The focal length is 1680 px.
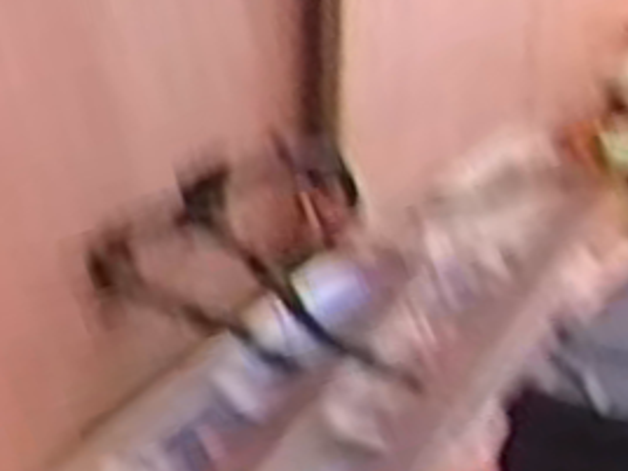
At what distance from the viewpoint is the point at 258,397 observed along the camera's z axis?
1.191 metres

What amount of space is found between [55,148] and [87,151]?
2.5 cm

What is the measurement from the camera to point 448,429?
1.164 meters

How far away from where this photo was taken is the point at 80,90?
1.048 meters

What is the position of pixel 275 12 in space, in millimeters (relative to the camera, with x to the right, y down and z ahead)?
(-30, -170, 1291)

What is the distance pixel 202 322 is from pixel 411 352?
15.2cm

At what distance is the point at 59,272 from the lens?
1089mm

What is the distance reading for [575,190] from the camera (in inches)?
58.11

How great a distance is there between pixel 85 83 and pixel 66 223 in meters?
0.093

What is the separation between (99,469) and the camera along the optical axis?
108.5 cm

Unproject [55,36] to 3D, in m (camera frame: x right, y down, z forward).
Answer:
(-0.157, -0.121, 1.021)

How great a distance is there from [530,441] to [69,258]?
1.085 feet

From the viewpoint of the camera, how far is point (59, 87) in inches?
40.65

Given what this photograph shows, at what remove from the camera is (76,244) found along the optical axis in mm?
1096

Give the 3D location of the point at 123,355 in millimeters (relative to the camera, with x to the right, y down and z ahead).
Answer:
(-134, 84, 1172)

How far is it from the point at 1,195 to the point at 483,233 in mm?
541

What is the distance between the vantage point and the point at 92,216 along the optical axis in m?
1.105
